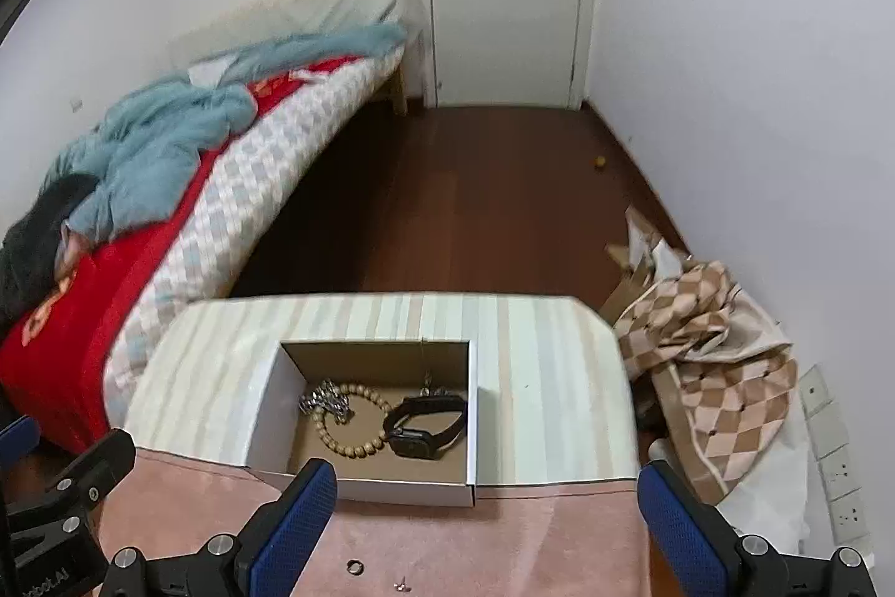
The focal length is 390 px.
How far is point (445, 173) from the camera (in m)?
1.433
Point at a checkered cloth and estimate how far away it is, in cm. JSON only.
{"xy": [723, 372], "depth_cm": 64.9}
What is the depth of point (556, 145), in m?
1.618
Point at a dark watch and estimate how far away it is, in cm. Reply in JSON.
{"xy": [407, 442], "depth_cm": 30.8}
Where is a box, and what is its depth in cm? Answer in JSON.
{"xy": [286, 439], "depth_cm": 31.5}
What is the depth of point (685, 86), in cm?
88.7
